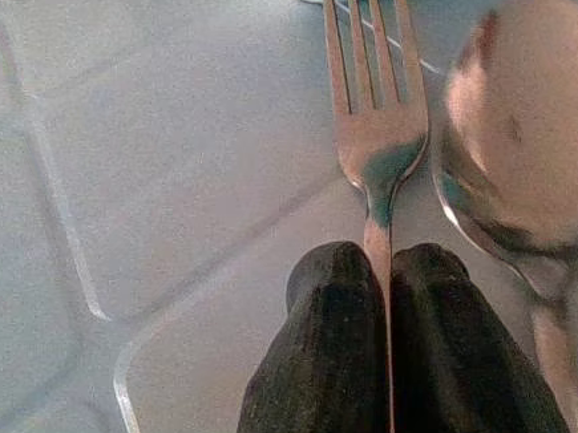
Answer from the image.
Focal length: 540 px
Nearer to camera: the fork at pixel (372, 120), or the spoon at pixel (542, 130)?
Looks like the spoon.
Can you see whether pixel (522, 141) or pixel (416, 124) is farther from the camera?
Pixel (416, 124).
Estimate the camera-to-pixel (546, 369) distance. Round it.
I'd say 3 in.
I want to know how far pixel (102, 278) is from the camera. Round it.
Approximately 5 in.
